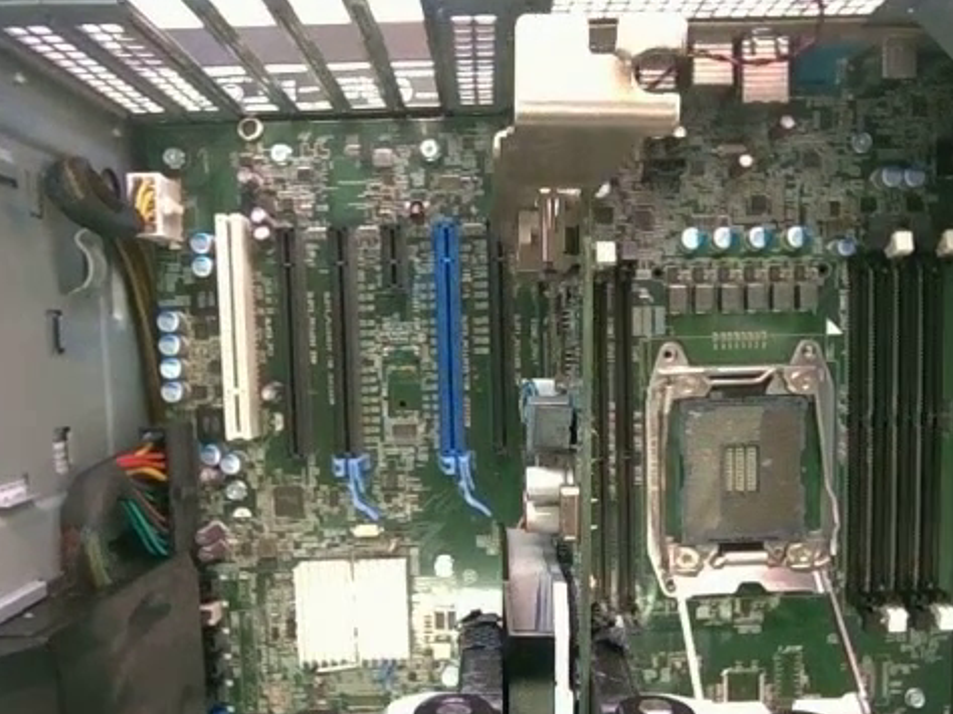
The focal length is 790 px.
Which way, left or right, is the correct direction to pan the camera to centre the motherboard located at <732, 373>? Return JSON.
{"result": "right"}
Between the CPU socket and the image centre, which has the larger pixel x-coordinate, the centre or the object? Return JSON.
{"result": "the object"}
